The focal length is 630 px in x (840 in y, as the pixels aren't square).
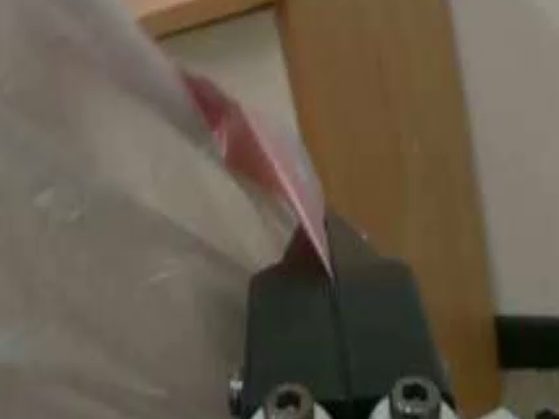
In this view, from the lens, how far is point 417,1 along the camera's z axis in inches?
23.05

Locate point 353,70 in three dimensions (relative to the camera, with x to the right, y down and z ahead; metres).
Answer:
(0.054, -0.076, 0.461)

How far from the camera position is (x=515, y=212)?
28.21 inches

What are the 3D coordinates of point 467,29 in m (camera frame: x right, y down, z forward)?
(0.199, -0.144, 0.671)

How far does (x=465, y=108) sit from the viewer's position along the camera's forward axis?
2.285 ft

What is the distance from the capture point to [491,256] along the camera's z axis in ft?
2.45

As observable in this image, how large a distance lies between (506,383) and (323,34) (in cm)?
48.5

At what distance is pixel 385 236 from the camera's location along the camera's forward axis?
0.49 metres

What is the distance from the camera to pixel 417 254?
554mm

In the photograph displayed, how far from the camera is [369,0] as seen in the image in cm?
49.2

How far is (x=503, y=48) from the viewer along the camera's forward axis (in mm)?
660

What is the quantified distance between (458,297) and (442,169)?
10.1 centimetres

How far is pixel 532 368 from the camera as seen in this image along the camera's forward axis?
763 mm

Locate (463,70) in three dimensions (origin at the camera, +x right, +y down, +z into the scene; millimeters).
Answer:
(200, -113, 689)
